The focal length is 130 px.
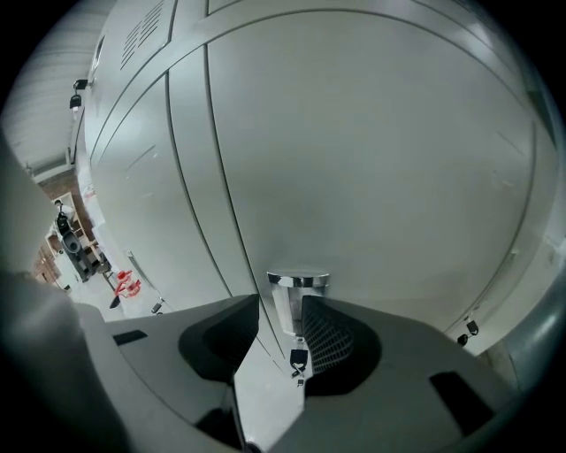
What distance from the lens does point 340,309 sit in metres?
0.067

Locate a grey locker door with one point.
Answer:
(372, 159)

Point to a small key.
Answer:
[299, 359]
